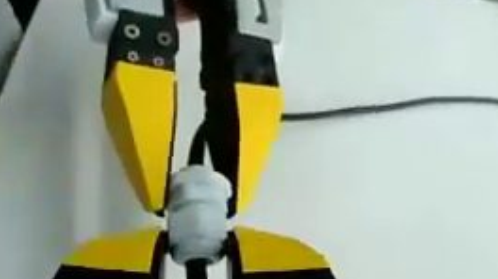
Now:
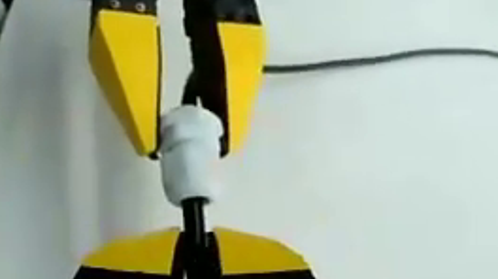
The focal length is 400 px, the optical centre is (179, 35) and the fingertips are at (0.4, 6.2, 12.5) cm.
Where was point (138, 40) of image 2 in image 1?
[154, 97]
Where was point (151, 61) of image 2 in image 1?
[166, 119]
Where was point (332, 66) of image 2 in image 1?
[346, 113]
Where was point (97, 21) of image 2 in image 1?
[113, 72]
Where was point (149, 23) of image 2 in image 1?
[167, 79]
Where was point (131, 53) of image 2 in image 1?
[146, 110]
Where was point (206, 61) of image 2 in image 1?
[220, 117]
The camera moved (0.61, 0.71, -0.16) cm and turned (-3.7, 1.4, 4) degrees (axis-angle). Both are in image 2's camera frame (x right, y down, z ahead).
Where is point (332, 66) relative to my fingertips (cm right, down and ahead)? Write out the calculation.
In image 1: (346, 113)
Lens distortion: too large to triangulate
Depth by eye ~ 33.0 cm
Right of the camera ~ 13.4 cm
Down from the camera ~ 2.8 cm
From the fingertips = (right, down, depth) - fingertips = (13.4, 2.8, 33.0) - (0.4, 6.2, 12.5) = (13.0, -3.4, 20.5) cm
Between the fingers? no
